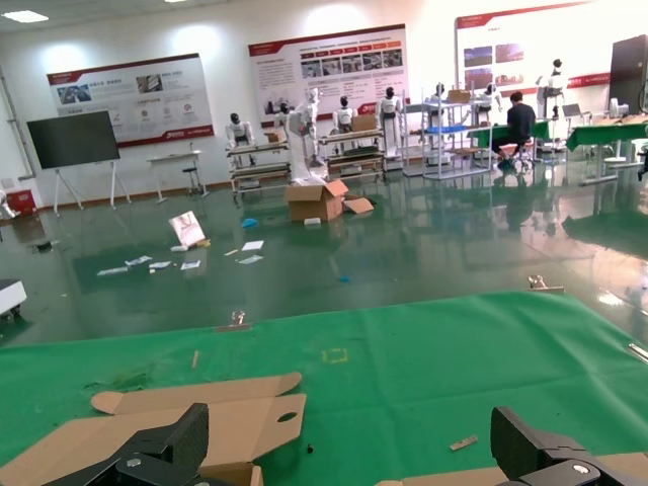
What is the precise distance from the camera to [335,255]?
3512 millimetres

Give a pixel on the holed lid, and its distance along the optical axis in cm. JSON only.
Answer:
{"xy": [263, 426], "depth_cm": 45.6}

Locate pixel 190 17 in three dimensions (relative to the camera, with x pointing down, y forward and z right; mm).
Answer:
(-3534, 6091, -2099)

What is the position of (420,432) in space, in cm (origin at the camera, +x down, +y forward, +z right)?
(21.6, 45.4, 10.9)

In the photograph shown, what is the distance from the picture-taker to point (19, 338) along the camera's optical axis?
2.530m

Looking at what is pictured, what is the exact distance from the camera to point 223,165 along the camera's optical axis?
6942mm

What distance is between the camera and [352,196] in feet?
16.328

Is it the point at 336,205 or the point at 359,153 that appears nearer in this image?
the point at 336,205

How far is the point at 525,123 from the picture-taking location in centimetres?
564.8

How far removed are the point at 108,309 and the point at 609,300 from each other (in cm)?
335.0

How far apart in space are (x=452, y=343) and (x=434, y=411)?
157mm

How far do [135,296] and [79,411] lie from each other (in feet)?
8.939

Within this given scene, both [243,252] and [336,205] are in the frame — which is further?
[336,205]

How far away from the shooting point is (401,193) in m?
5.443

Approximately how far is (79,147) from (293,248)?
446.8 cm

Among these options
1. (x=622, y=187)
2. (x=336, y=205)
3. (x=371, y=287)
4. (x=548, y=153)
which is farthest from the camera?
(x=548, y=153)

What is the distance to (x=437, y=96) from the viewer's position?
6029 mm

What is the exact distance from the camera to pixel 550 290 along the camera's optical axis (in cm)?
73.7
